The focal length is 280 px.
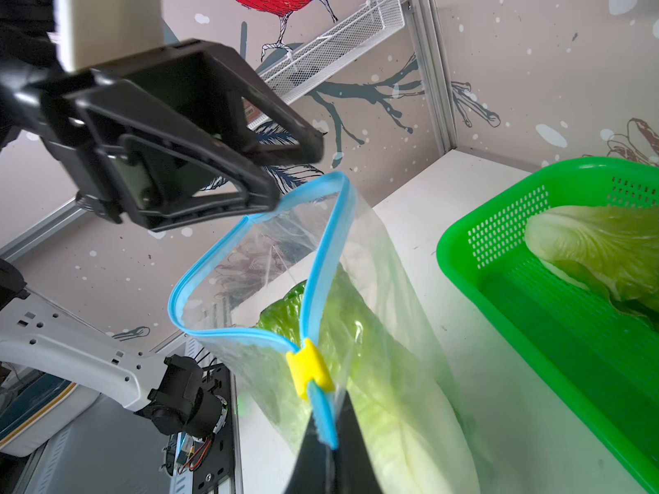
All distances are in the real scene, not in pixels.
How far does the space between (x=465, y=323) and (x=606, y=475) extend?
0.624ft

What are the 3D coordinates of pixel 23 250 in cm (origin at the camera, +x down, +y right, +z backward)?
(0.5, -60.0, -54.3)

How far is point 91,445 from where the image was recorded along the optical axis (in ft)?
2.04

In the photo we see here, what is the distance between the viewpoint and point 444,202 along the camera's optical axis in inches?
24.12

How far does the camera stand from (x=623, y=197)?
14.40 inches

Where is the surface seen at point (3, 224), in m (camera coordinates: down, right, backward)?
(-0.041, -0.629, -0.534)

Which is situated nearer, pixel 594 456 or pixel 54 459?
pixel 594 456

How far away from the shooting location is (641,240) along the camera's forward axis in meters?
0.29

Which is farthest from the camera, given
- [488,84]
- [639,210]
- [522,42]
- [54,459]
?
[54,459]

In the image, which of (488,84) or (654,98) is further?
(488,84)

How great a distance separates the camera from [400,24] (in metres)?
0.51

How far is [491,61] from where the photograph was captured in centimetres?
55.7

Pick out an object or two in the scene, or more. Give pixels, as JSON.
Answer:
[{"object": "zipper bag", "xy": [382, 325]}]

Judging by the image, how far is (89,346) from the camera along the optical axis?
36.2cm

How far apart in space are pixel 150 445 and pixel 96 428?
0.739ft

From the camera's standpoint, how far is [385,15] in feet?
1.74

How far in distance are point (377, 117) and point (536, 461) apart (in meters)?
0.66

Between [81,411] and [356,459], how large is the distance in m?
0.96
